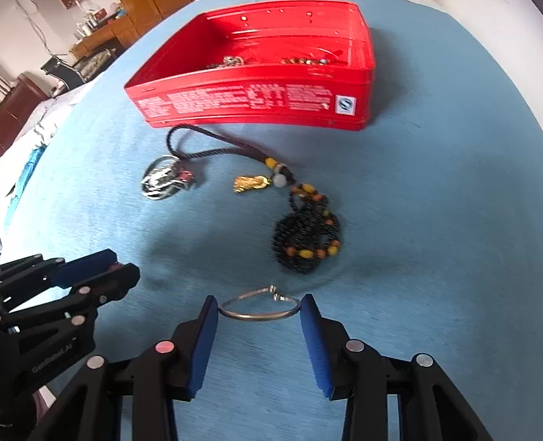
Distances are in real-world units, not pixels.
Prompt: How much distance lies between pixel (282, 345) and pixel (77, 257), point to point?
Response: I get 8.7 inches.

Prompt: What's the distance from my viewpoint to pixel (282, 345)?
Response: 5.4 inches from the camera.

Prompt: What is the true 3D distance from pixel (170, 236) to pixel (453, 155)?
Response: About 10.6 inches, straight-line.

